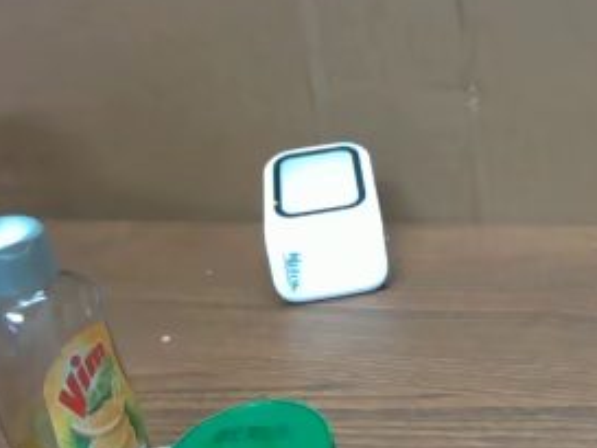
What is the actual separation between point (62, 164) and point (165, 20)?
0.234 metres

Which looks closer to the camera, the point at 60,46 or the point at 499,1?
the point at 499,1

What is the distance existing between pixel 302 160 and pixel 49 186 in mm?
395

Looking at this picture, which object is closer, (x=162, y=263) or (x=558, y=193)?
(x=558, y=193)

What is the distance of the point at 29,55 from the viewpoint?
805mm

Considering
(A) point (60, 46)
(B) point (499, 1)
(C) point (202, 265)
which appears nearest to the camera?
(B) point (499, 1)

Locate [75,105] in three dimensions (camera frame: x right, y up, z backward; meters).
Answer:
(-0.233, 0.125, -0.805)

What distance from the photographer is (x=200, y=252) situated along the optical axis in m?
0.695

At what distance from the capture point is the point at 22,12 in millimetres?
785

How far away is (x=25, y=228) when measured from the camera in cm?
31.3

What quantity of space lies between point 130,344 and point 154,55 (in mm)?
313

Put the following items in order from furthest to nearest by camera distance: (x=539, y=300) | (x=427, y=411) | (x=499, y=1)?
1. (x=499, y=1)
2. (x=539, y=300)
3. (x=427, y=411)

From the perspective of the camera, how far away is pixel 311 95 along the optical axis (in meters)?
0.669

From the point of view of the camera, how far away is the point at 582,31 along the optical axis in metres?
0.537

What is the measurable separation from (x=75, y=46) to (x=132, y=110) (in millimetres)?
84

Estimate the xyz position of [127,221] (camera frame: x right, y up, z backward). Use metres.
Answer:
(-0.183, 0.001, -0.818)

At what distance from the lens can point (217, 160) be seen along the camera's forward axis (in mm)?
749

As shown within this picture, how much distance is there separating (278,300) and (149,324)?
102 millimetres

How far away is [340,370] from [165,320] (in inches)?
6.86

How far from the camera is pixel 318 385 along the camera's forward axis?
45.0 cm

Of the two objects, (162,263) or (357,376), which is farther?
(162,263)

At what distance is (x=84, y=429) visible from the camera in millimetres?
323

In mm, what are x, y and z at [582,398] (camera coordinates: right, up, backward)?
(161, -99, -380)
